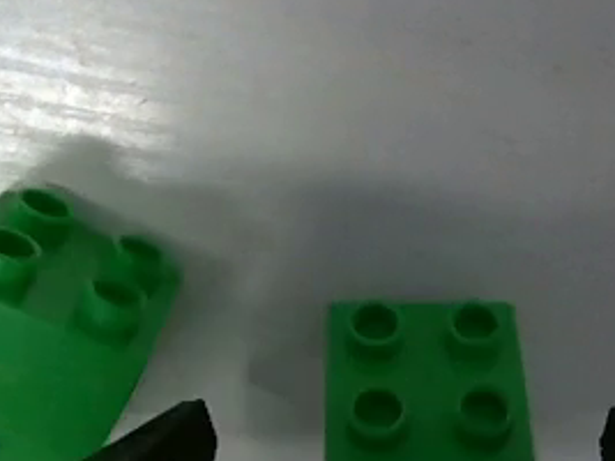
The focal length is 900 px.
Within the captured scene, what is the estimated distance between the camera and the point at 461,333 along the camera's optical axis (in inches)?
5.63

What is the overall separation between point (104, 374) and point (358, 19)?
6.4 centimetres

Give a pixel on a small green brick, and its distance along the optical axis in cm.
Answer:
(429, 409), 13.4 cm

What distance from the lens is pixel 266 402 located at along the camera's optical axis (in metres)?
0.166

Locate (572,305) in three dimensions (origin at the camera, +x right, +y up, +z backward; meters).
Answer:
(0.047, -0.013, -0.154)

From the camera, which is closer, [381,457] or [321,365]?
[381,457]

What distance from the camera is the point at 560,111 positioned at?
142 mm

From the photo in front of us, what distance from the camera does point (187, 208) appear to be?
153mm

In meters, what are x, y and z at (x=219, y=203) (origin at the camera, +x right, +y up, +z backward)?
(-0.014, 0.004, -0.152)

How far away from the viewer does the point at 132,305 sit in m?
0.138

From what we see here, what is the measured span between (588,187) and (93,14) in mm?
81

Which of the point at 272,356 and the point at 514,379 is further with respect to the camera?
the point at 272,356

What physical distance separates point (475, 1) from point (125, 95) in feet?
0.182

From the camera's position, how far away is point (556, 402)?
162mm

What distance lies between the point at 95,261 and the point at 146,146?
0.020 meters

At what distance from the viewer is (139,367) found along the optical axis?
0.137 metres

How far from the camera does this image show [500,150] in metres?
0.145
